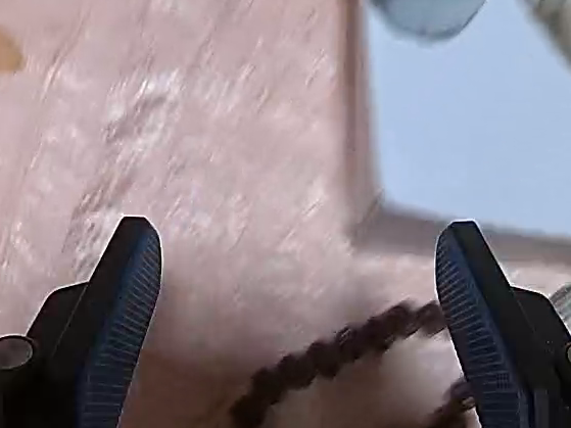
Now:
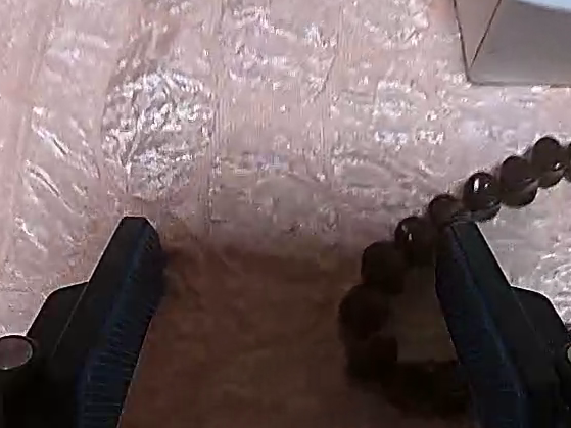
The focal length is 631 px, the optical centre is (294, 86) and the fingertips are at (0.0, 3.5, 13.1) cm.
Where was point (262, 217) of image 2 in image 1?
[178, 335]
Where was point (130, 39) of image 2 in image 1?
[93, 180]
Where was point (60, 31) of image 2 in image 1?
[39, 162]
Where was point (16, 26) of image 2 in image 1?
[3, 150]
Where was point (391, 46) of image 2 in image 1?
[295, 215]
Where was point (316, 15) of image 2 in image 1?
[240, 185]
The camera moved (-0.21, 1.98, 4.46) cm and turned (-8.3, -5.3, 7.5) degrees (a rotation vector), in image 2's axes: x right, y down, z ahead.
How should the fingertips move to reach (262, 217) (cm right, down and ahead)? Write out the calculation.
Same point in image 1: (178, 335)
Lens distortion: too large to triangulate
Depth by eye: about 12.8 cm
Right of the camera = (x - centre x) * depth / focal length = (262 - 294) * 12.8 / 631 = -0.6 cm
Down from the camera = (y - centre y) * depth / focal length = (217 - 86) * 12.8 / 631 = 2.7 cm
Offset = (right, down, depth) - fingertips = (-0.6, 2.7, 12.8) - (0.0, 3.5, 13.1) = (-0.6, -0.8, -0.3) cm
Would the fingertips close on that exact spot? yes
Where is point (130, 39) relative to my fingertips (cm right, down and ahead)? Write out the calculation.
Same point in image 1: (93, 180)
Lens distortion: too large to triangulate
Depth by eye: about 15.0 cm
Right of the camera = (x - centre x) * depth / focal length = (130 - 294) * 15.0 / 631 = -3.9 cm
Down from the camera = (y - centre y) * depth / focal length = (39 - 86) * 15.0 / 631 = -1.1 cm
Offset = (right, down, depth) - fingertips = (-3.9, -1.1, 15.0) - (0.0, 3.5, 13.1) = (-3.9, -4.6, 1.9) cm
Would the fingertips close on that exact spot? no
